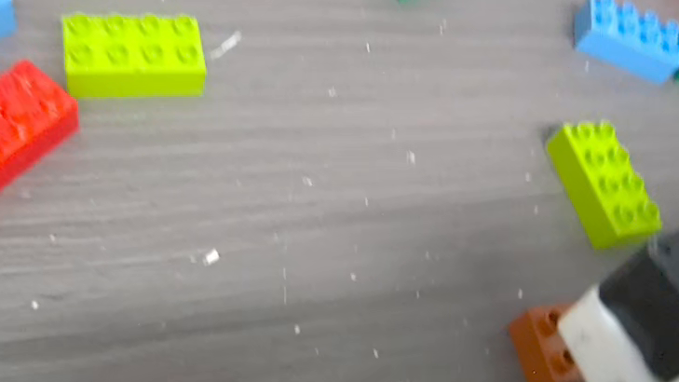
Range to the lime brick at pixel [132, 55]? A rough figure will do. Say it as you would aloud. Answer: two hundred ninety-five millimetres
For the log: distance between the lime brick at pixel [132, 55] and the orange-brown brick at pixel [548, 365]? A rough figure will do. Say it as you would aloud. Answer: two hundred twenty-nine millimetres
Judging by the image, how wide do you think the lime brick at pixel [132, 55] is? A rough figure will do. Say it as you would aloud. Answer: thirty-seven millimetres
